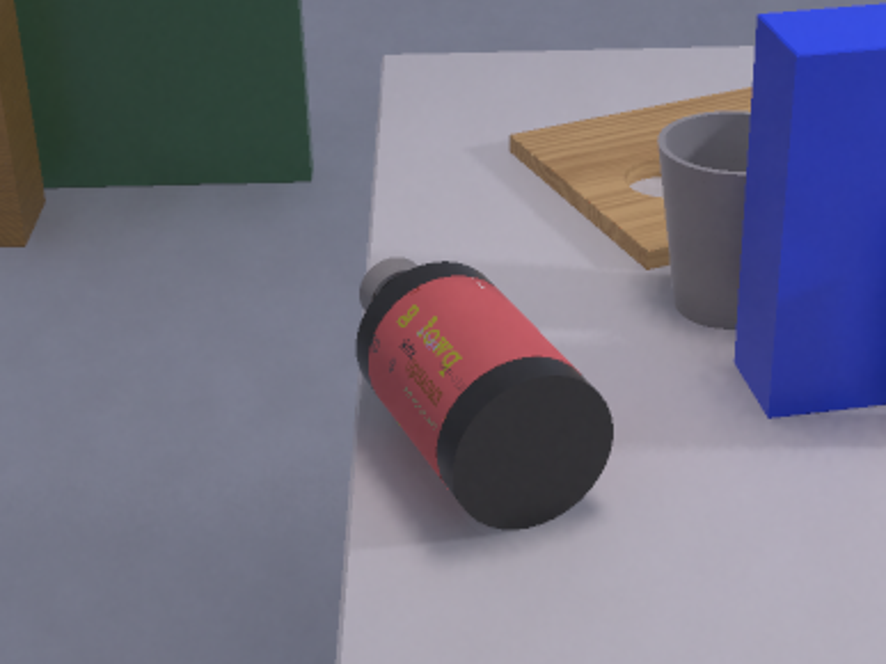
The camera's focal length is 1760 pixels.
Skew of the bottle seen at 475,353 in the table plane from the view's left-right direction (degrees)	67
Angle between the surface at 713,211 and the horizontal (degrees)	83
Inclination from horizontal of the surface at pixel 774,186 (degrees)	90
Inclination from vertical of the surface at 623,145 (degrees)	90
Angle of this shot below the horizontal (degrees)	30
